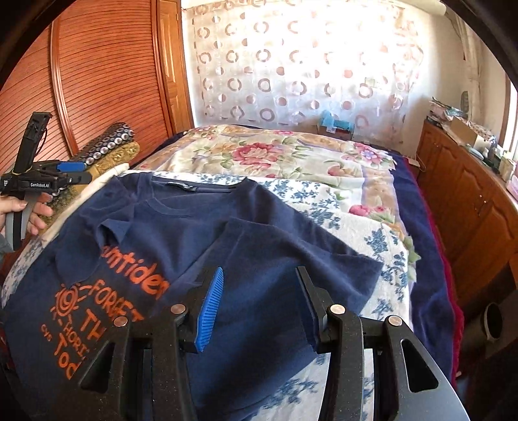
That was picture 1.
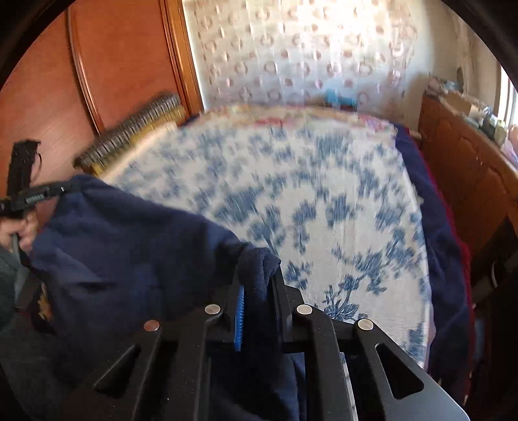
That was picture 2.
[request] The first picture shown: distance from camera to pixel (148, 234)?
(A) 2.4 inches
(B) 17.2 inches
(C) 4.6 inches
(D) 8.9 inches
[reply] (D) 8.9 inches
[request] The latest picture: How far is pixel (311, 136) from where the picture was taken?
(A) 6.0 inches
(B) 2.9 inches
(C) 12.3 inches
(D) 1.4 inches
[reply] (C) 12.3 inches
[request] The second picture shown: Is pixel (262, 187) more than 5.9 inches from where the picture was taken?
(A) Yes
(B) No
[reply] (A) Yes
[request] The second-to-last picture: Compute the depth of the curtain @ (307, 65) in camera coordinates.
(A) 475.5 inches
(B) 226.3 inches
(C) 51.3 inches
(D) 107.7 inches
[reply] (C) 51.3 inches
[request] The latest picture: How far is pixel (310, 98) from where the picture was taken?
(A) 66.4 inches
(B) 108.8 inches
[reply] (A) 66.4 inches
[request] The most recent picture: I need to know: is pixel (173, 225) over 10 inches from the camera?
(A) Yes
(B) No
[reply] (B) No
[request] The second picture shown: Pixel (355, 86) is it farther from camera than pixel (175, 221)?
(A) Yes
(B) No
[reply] (A) Yes
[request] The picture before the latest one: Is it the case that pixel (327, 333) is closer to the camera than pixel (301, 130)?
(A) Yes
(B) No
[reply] (A) Yes
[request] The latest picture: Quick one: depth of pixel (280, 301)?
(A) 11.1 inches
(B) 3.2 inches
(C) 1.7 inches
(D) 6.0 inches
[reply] (B) 3.2 inches
